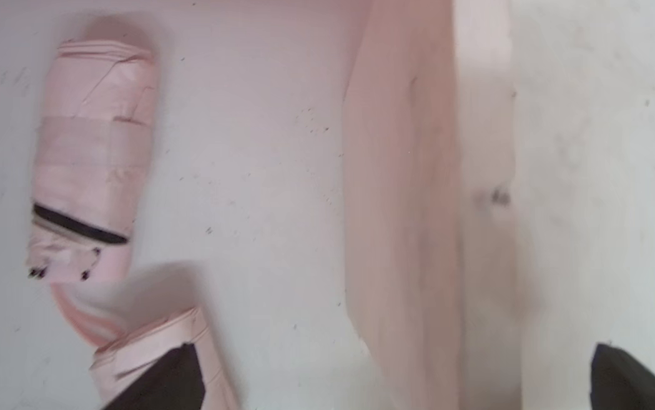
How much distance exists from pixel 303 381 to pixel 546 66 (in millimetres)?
291

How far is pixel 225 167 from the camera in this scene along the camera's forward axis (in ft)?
1.145

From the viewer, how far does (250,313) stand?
34.4 cm

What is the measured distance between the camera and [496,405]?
0.091 m

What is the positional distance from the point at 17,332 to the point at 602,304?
36.5cm

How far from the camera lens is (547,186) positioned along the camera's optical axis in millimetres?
111

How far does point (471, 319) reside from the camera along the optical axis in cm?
8.9

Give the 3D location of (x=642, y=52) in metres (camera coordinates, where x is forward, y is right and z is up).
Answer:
(0.115, 0.101, 0.045)

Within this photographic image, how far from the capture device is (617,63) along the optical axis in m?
0.114

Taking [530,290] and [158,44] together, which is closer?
[530,290]

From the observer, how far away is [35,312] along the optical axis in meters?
0.338

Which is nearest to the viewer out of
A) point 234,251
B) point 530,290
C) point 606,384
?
point 606,384

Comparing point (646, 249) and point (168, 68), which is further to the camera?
point (168, 68)

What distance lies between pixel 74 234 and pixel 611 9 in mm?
324

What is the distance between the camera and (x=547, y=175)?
0.364 ft

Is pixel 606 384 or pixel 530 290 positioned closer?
pixel 606 384

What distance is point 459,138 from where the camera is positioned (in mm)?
87

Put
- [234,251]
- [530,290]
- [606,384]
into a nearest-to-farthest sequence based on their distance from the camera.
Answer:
[606,384] → [530,290] → [234,251]

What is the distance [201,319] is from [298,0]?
24.9 centimetres

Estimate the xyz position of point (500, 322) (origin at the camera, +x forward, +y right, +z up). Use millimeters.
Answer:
(90, 38, -23)

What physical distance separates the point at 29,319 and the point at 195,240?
113mm

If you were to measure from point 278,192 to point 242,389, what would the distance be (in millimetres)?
135

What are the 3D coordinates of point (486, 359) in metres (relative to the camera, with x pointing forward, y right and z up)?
(0.090, 0.034, -0.030)
